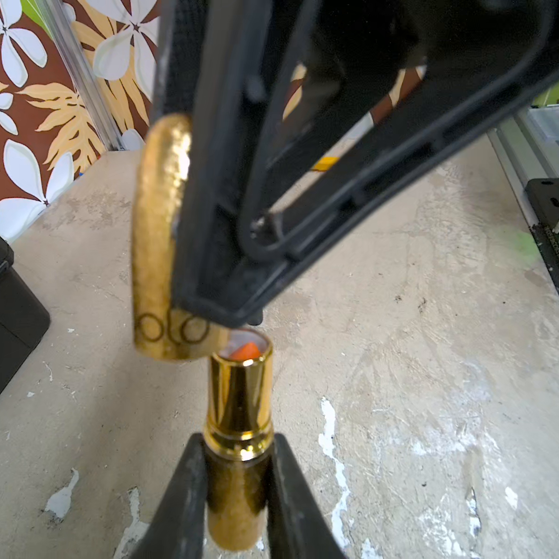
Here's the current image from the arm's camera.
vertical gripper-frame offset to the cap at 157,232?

Up: 7.0cm.

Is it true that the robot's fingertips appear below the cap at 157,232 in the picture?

Yes.

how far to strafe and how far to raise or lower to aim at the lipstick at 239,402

Left: 0.0cm; up: 2.9cm.

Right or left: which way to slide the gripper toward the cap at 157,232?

Left.

